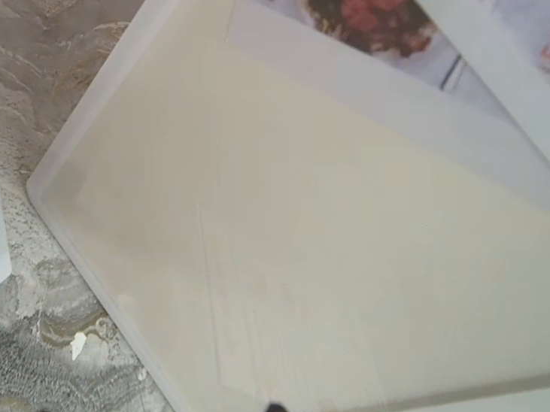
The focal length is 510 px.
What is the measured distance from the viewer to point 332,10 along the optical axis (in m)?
0.135

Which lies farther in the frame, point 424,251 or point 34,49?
point 34,49

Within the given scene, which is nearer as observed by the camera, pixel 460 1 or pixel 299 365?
pixel 460 1

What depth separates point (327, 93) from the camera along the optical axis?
147mm

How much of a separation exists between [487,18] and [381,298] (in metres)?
0.085

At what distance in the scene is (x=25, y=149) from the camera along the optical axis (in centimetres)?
26.2

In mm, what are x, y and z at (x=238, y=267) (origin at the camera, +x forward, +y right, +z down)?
(202, -16, 22)

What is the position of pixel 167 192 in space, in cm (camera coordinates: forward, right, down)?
(20.1, -4.4, -0.5)

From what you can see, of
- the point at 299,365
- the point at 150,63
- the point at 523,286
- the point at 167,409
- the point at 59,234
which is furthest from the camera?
the point at 167,409

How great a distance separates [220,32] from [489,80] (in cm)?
7.4

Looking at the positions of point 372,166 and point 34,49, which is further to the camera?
point 34,49

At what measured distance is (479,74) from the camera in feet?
0.413

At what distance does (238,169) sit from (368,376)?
0.079m

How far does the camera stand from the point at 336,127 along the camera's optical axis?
0.152 metres

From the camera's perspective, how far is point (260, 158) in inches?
6.76

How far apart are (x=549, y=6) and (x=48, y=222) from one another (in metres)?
0.228

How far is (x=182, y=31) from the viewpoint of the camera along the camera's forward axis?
16.2 centimetres

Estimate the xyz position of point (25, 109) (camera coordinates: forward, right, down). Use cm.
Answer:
(26.6, -14.4, -5.2)

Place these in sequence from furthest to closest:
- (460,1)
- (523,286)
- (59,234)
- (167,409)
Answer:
(167,409) → (59,234) → (523,286) → (460,1)

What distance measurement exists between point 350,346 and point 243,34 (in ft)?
0.349

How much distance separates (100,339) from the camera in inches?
10.44

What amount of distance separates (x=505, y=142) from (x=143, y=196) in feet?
0.436

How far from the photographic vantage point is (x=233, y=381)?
23.5 centimetres
